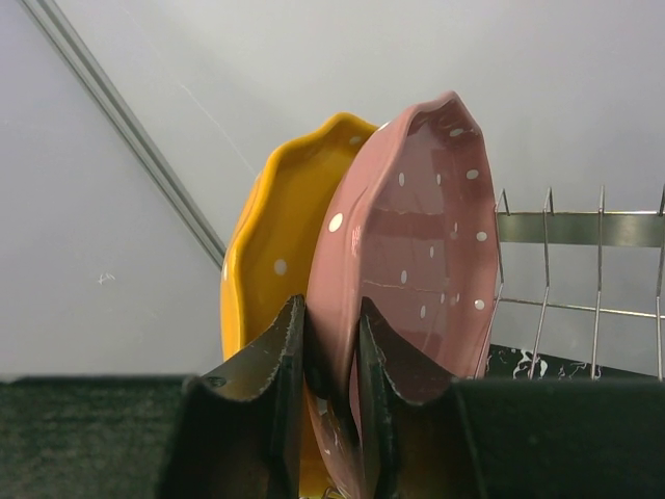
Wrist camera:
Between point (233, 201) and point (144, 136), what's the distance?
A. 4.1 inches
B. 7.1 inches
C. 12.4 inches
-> B.
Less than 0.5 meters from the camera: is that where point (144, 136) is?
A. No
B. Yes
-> A.
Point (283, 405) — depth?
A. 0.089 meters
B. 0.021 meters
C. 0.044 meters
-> A.
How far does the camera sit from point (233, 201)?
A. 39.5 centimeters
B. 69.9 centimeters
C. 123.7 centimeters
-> B.
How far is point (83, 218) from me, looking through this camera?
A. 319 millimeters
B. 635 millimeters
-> B.
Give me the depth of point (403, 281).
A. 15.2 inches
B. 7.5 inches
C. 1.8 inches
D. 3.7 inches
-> B.
